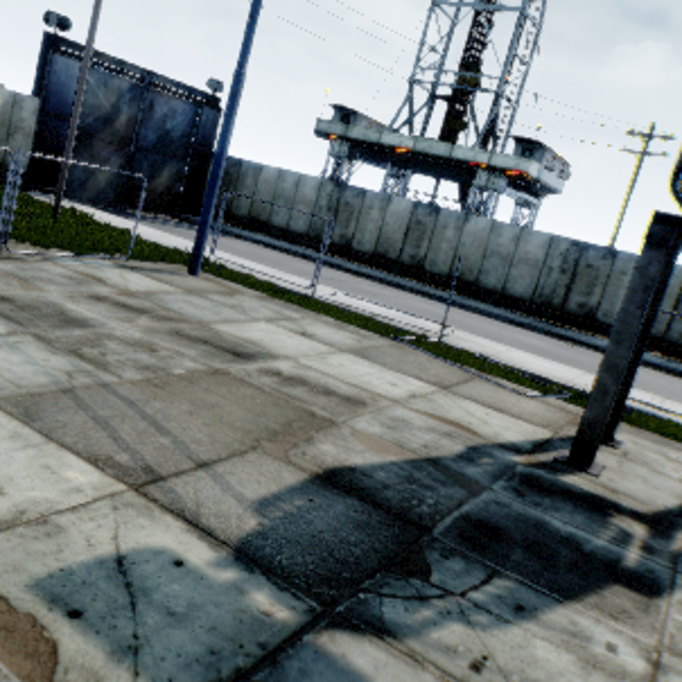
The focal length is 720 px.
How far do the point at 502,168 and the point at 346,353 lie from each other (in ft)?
93.7

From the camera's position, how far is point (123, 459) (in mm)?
6595

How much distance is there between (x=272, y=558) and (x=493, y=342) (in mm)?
15772

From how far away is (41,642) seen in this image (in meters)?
4.01

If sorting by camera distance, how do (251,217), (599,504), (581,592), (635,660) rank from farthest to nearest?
(251,217)
(599,504)
(581,592)
(635,660)

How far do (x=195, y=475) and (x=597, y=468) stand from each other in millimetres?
6402

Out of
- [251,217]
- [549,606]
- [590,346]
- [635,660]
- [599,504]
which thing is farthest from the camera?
[251,217]

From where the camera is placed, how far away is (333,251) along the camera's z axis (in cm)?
3464

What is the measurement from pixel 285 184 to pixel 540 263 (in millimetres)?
12824

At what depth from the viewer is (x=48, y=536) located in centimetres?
503

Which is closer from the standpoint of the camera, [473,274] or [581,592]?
[581,592]

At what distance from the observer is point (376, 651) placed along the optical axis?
4975 millimetres

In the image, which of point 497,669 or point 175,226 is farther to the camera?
point 175,226

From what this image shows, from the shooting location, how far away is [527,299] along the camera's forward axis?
3089 centimetres

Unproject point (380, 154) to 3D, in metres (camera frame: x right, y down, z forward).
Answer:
(2.18, -11.50, 44.51)

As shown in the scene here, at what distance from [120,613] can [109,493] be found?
1581 millimetres

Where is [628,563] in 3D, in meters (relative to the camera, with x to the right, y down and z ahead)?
(2.84, 2.22, 7.83)

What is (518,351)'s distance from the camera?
20.3m

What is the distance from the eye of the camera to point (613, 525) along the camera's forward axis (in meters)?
8.81

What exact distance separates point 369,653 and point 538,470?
18.6ft

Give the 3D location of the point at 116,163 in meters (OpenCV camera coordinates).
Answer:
(-10.13, -7.94, 30.95)

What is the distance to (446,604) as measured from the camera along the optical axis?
231 inches

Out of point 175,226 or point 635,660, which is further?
point 175,226
